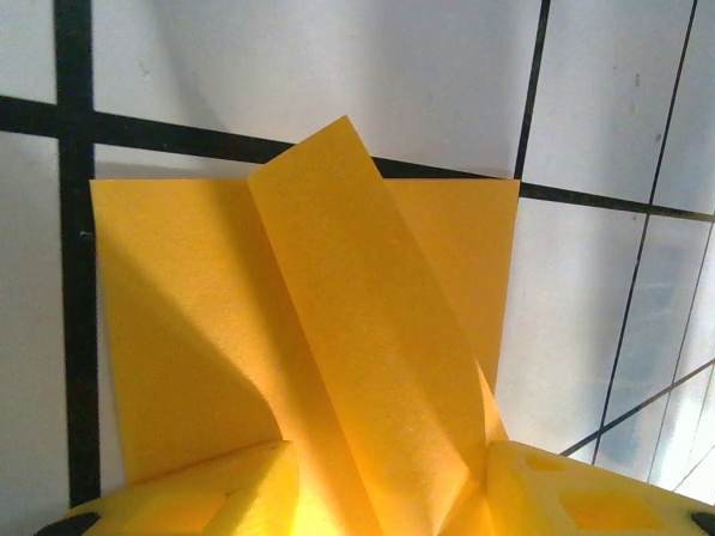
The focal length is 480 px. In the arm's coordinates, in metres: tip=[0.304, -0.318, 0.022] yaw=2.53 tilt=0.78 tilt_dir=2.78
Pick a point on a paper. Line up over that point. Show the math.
Paper: at (181, 324)
Spot straight below the gripper: (388, 462)
Gap right in the picture ≈ -0.031 m
Gap up in the picture ≈ 0.033 m
Picture right, in the arm's axes = (cos(yaw), sin(yaw)) = (cos(2.53), sin(2.53)) = (-0.819, 0.574)
Picture up, in the arm's axes = (-sin(yaw), cos(yaw)) = (-0.574, -0.819)
Move = gap right × picture right + gap up × picture up = -0.031 × (-0.819, 0.574) + 0.033 × (-0.574, -0.819) = (0.006, -0.045) m
Target = tip + move = (0.304, -0.318) + (0.006, -0.045) = (0.310, -0.363) m
Length of the move = √(0.006² + (-0.045)²) = 0.045 m
Already lined up (within 0.02 m)? 0.045 ≥ 0.02, so no
